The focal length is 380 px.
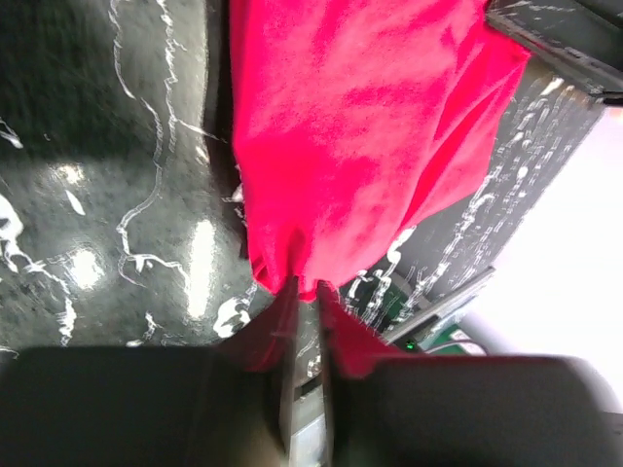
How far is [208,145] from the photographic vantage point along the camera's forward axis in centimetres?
14.8

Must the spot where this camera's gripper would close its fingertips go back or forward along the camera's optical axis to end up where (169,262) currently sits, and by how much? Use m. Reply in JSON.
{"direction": "forward", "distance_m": 0.025}

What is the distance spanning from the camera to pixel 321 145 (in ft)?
0.551

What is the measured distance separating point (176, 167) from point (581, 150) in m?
0.654

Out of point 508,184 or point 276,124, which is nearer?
point 276,124

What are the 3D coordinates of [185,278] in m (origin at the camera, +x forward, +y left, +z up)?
(0.188, 0.063, -0.021)

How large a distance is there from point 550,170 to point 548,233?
0.198 metres

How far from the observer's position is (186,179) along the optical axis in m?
0.152

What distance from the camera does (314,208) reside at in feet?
0.570

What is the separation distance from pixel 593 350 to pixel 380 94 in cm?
75.9

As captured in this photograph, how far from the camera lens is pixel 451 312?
2.378ft

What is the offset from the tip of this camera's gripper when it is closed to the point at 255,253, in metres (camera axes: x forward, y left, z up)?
(0.033, 0.026, 0.011)

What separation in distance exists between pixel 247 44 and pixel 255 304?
0.538 ft

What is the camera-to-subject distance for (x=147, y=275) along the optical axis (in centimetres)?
17.1

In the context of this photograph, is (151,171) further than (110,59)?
Yes

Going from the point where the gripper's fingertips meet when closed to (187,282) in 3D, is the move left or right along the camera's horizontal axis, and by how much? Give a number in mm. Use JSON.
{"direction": "left", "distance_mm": 62}

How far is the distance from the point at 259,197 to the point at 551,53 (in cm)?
16.4

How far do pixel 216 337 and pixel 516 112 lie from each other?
303mm

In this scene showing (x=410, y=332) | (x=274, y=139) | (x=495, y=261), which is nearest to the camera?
(x=274, y=139)

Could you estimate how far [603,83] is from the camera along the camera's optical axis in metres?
0.189

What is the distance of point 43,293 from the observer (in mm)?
142

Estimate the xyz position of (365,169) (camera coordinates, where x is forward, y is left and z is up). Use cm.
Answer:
(18.5, -2.6, 3.3)

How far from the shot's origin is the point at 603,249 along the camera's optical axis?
631 mm

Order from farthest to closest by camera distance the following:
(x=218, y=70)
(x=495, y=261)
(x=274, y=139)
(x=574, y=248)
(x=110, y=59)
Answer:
(x=495, y=261) > (x=574, y=248) > (x=274, y=139) > (x=218, y=70) > (x=110, y=59)

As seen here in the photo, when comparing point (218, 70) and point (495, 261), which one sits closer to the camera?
point (218, 70)

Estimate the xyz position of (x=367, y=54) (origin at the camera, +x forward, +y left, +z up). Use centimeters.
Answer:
(15.7, -2.3, 7.6)

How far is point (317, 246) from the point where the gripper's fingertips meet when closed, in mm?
35
